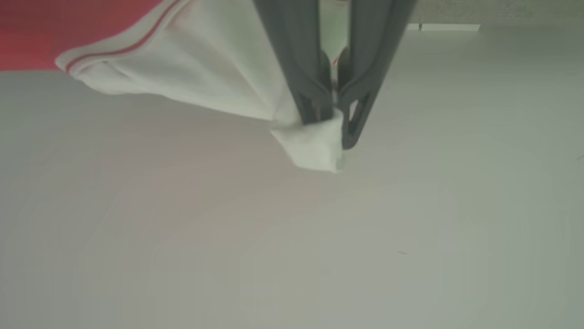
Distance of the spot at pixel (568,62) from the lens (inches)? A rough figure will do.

16 inches

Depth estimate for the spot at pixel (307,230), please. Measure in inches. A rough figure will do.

13 inches

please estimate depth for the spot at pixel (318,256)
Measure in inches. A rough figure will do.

13 inches

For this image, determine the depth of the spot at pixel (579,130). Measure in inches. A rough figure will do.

15 inches

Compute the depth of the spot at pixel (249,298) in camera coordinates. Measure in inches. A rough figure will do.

12 inches

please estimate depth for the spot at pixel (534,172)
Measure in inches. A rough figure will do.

14 inches

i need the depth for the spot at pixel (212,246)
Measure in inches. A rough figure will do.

13 inches

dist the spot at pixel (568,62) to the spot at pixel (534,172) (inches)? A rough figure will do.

8 inches

